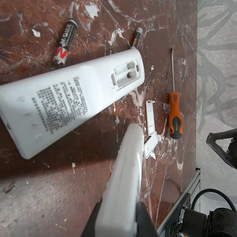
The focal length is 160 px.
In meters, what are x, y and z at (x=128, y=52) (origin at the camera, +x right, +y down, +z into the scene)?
(0.013, -0.079, 0.205)

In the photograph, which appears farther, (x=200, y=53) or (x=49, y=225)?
(x=200, y=53)

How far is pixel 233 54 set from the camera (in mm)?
613

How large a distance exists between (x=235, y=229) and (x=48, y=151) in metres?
0.421

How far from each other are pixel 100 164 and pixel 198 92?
64.5 cm

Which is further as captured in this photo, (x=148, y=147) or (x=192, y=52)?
(x=192, y=52)

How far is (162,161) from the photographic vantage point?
349mm

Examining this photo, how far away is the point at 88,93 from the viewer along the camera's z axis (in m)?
0.149

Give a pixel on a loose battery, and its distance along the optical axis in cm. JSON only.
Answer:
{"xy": [65, 45], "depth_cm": 14.1}

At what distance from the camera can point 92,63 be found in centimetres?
15.6

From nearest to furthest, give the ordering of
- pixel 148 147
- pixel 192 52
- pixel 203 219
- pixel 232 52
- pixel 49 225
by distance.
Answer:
pixel 49 225, pixel 148 147, pixel 203 219, pixel 192 52, pixel 232 52

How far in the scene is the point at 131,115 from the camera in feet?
0.803

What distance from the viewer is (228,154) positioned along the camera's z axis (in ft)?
0.914

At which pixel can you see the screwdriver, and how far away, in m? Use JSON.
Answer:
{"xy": [175, 117], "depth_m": 0.357}

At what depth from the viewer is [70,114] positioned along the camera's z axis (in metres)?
0.135

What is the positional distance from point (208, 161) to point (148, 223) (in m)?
0.714

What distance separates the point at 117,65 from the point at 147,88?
0.114 m

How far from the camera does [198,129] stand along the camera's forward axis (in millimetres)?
693

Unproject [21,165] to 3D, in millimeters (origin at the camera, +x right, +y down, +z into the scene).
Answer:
(-75, 34, 121)
